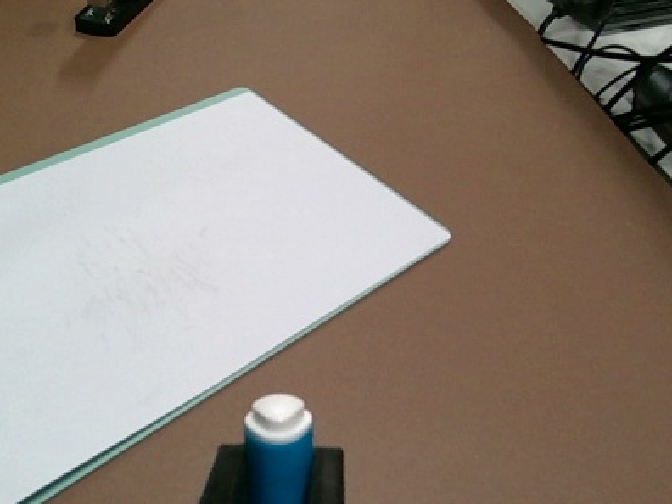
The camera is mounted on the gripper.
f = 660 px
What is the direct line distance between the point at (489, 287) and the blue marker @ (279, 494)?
approx. 0.260m

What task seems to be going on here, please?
Wiping or writing on a whiteboard

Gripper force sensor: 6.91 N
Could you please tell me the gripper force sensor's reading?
6.91 N

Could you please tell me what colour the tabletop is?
Brown

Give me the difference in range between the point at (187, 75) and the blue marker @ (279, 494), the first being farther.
approx. 0.385m

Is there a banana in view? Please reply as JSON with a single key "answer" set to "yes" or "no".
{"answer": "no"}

